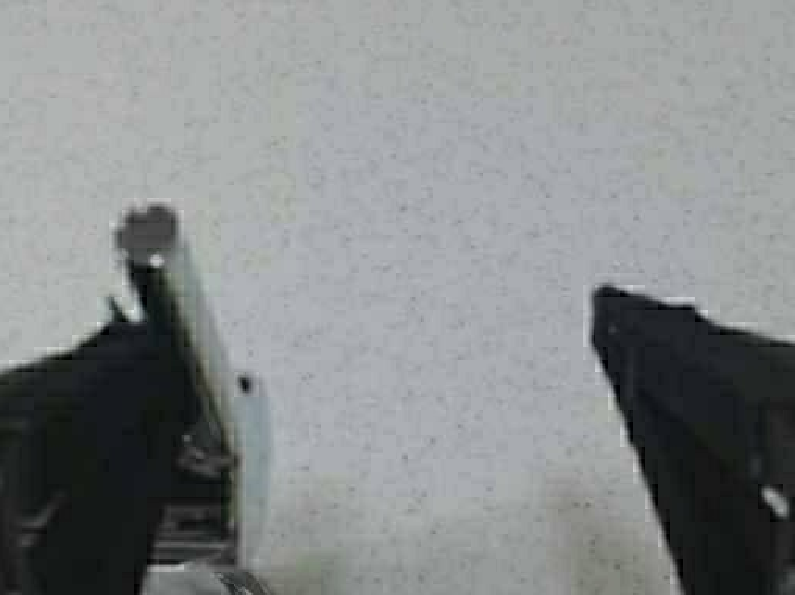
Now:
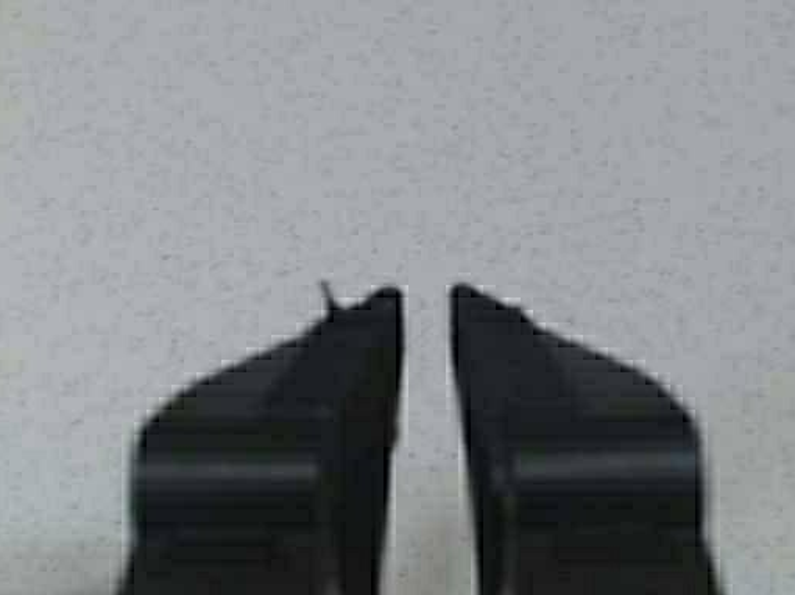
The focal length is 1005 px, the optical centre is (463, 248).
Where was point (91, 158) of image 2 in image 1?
[245, 109]
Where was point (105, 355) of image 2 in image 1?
[265, 322]
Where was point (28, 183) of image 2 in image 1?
[179, 133]
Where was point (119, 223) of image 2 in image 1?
[277, 180]
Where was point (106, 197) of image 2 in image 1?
[263, 151]
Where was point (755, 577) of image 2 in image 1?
out of view
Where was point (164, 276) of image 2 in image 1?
[328, 239]
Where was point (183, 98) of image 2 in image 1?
[343, 49]
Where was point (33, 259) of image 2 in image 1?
[186, 214]
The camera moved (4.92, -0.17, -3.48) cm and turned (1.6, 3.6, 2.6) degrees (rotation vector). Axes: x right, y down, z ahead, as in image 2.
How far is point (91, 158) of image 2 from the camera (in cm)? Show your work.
In image 1: (245, 109)
Lens distortion: small
With the camera's turn undone = (245, 109) rotated by (-1.6, -3.6, -2.6) degrees = (173, 147)
Parallax in x = 173 - 91 = 82 px
Pixels from centre = 173 - 463 = -290 px
Depth = (focal length · move right - pixels from centre · move ahead) / parallax = (1005 · 4.92 - (-290) · (-3.48)) / 82 = (4944.6 - 1009.2) / 82 = 3935.4 / 82 = 48.0 cm
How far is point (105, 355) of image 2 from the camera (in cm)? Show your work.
In image 1: (265, 322)
Lens distortion: small
With the camera's turn undone = (265, 322) rotated by (-1.6, -3.6, -2.6) degrees = (202, 362)
Parallax in x = 202 - 105 = 97 px
Pixels from centre = 202 - 463 = -261 px
Depth = (focal length · move right - pixels from centre · move ahead) / parallax = (1005 · 4.92 - (-261) · (-3.48)) / 97 = (4944.6 - 908.28) / 97 = 4036.32 / 97 = 41.6 cm
